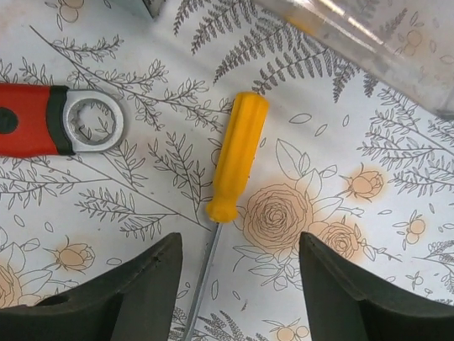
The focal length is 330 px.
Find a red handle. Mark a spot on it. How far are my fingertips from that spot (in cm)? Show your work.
Where the fingertips would meet: pixel (240, 240), depth ≈ 14.9 cm
Red handle: pixel (18, 118), depth ≈ 15.4 cm
Forward = object depth - fingertip depth = 15.4 - 14.9 = 0.5 cm
Right of the fingertips ≈ -10.5 cm
Down from the fingertips ≈ -5.7 cm
Total distance = sqrt(forward^2 + right^2 + down^2) = sqrt(0.5^2 + (-10.5)^2 + (-5.7)^2) = 12.0 cm
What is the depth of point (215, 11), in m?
0.167
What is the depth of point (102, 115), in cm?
17.1
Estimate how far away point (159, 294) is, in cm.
10.8
